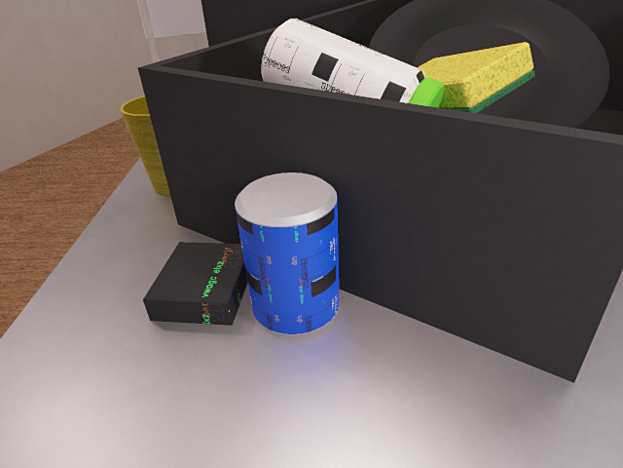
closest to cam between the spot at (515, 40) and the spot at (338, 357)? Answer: Between the spot at (515, 40) and the spot at (338, 357), the one closer to the camera is the spot at (338, 357).
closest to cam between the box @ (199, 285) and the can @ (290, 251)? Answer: Between the box @ (199, 285) and the can @ (290, 251), the one closer to the camera is the can.
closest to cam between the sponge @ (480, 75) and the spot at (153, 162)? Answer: Between the sponge @ (480, 75) and the spot at (153, 162), the one closer to the camera is the sponge @ (480, 75).
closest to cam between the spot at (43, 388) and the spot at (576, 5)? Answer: Between the spot at (43, 388) and the spot at (576, 5), the one closer to the camera is the spot at (43, 388).
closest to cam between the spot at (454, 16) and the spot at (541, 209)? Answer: Between the spot at (454, 16) and the spot at (541, 209), the one closer to the camera is the spot at (541, 209).
